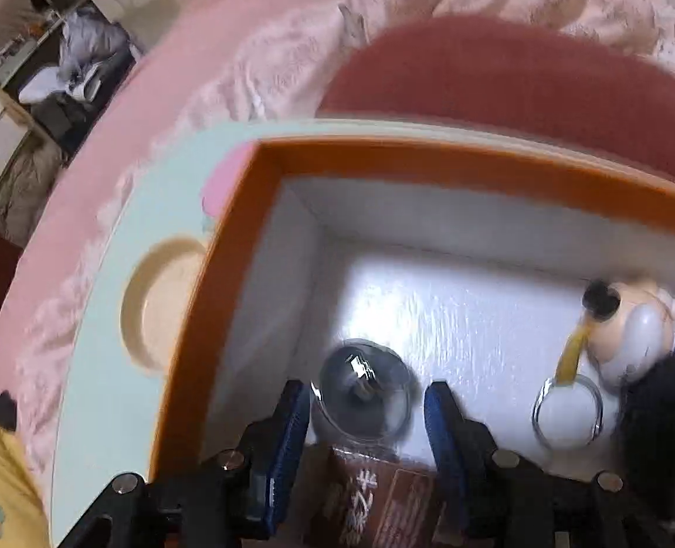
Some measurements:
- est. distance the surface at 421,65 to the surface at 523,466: 20.7cm
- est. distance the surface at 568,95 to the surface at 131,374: 28.5cm
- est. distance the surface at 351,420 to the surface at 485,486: 6.0cm
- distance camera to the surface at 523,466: 6.7cm
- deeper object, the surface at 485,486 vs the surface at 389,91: The surface at 389,91
